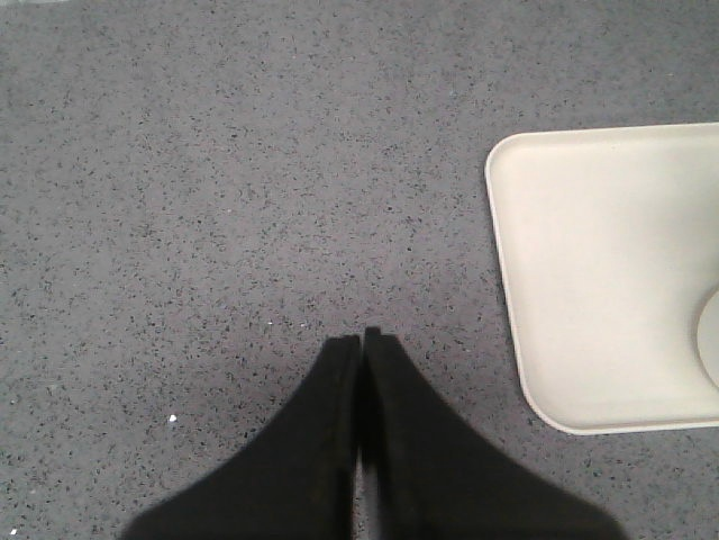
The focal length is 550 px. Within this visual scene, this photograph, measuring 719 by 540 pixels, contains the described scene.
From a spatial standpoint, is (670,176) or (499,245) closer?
(499,245)

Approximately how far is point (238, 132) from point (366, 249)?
0.146 metres

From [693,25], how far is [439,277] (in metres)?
0.336

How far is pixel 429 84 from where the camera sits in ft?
1.530

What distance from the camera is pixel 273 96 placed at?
0.462 metres

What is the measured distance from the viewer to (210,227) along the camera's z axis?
1.357ft

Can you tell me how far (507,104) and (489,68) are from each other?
0.130ft

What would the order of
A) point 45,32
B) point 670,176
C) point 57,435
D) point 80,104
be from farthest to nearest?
point 45,32, point 80,104, point 670,176, point 57,435

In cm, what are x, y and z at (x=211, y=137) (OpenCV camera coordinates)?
(-12.0, -8.6, 44.6)

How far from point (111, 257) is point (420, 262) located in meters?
0.225

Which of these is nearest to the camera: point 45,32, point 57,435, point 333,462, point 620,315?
point 333,462

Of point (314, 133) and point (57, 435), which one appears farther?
point (314, 133)

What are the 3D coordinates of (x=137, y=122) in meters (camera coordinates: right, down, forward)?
(-0.181, -0.100, 0.452)

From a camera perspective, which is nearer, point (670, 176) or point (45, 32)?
point (670, 176)

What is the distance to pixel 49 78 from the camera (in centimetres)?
47.0

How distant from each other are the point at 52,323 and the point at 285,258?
166 millimetres

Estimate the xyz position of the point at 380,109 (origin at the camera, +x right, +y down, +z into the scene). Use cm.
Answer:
(1.6, -11.2, 45.7)

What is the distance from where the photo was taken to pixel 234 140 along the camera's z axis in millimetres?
445

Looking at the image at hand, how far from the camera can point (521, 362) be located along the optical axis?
0.368m

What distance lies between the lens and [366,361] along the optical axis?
0.111 meters

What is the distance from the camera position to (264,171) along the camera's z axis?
17.05 inches

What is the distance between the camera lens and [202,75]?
1.544ft

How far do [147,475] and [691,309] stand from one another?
37.6cm
